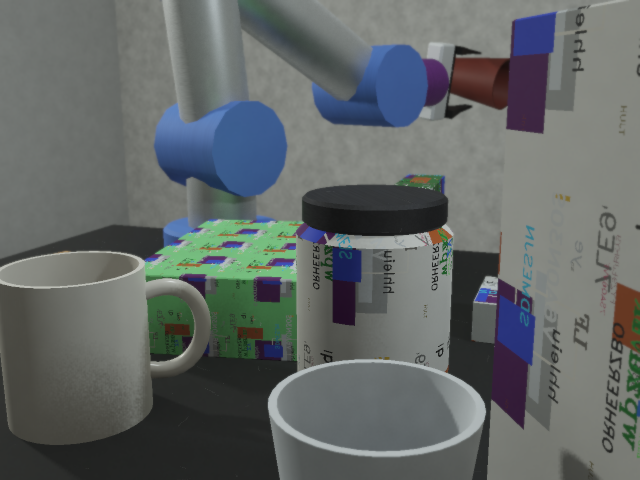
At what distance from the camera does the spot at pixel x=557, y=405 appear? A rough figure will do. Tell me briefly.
From the lens, the spot at pixel x=557, y=405 is about 9 inches away.

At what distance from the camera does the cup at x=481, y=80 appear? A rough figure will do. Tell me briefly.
From the lens, the cup at x=481, y=80 is about 41 inches away.

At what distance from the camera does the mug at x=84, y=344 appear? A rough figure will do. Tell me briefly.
From the lens, the mug at x=84, y=344 is about 14 inches away.

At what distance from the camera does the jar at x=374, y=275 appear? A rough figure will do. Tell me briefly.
From the lens, the jar at x=374, y=275 is about 13 inches away.

